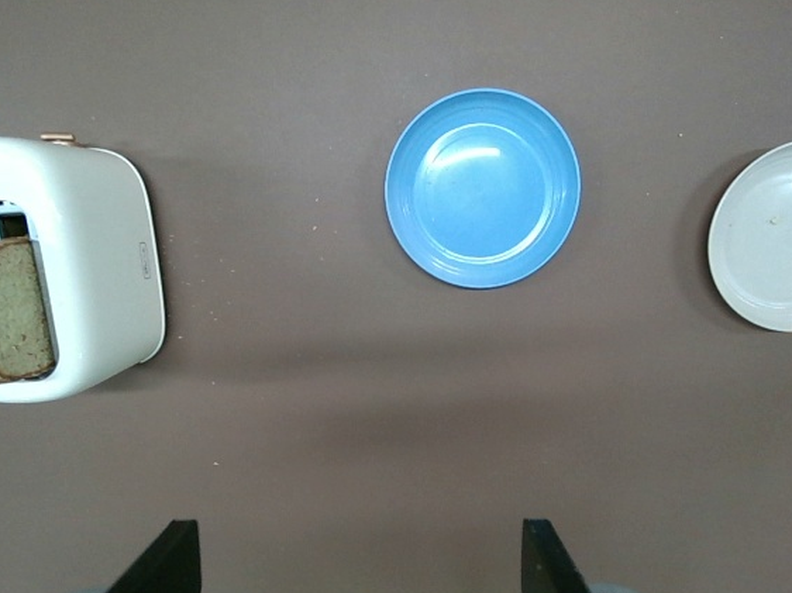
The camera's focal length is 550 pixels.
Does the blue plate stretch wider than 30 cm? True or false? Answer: false
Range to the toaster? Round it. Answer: Close to 45 cm.
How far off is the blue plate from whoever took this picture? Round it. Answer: Around 57 cm.
